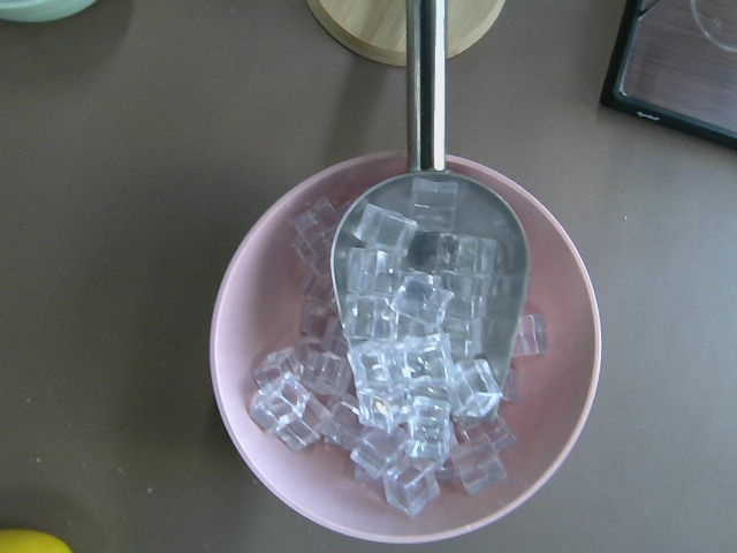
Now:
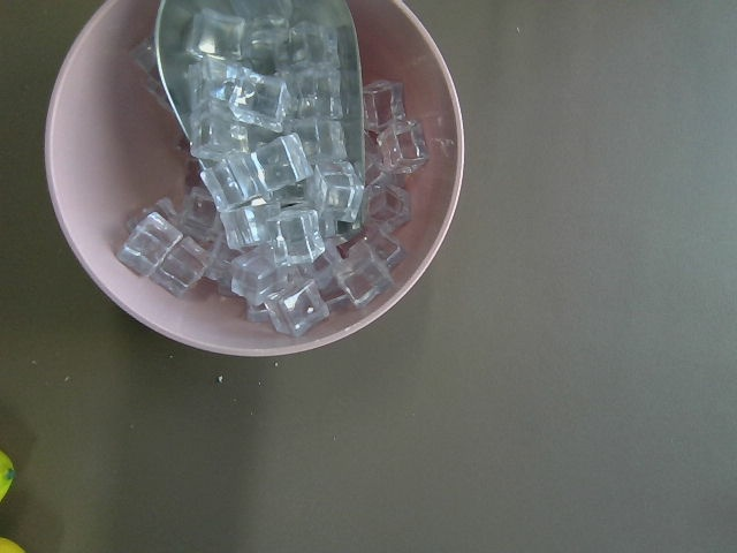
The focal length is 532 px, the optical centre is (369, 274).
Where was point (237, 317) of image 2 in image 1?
[342, 473]
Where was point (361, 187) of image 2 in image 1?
[499, 394]
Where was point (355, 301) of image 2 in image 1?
[465, 485]
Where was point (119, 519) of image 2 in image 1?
out of view
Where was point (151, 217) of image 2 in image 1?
[285, 377]
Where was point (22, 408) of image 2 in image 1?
[99, 513]
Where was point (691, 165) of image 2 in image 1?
out of view
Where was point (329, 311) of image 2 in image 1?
[439, 489]
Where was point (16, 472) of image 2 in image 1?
out of view
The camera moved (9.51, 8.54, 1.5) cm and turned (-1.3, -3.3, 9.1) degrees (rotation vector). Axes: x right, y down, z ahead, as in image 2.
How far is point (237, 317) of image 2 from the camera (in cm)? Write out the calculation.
Match in image 1: (342, 473)
Lens distortion: small
Without the rotation = (342, 473) rotated by (1.3, 3.3, -9.1) degrees = (403, 459)
Shift in x = 403 - 237 = 166 px
Pixels from centre = 403 - 369 = 34 px
Depth = (focal length × move right - pixels from centre × move ahead) / shift = (532 × 9.51 - 34 × 1.5) / 166 = (5059.32 - 51) / 166 = 5008.32 / 166 = 30.2 cm
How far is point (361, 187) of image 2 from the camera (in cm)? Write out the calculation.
Match in image 1: (499, 394)
Lens distortion: small
Without the rotation = (499, 394) rotated by (1.3, 3.3, -9.1) degrees = (548, 359)
Shift in x = 548 - 361 = 187 px
Pixels from centre = 548 - 369 = 179 px
Depth = (focal length × move right - pixels from centre × move ahead) / shift = (532 × 9.51 - 179 × 1.5) / 187 = (5059.32 - 268.5) / 187 = 4790.82 / 187 = 25.6 cm
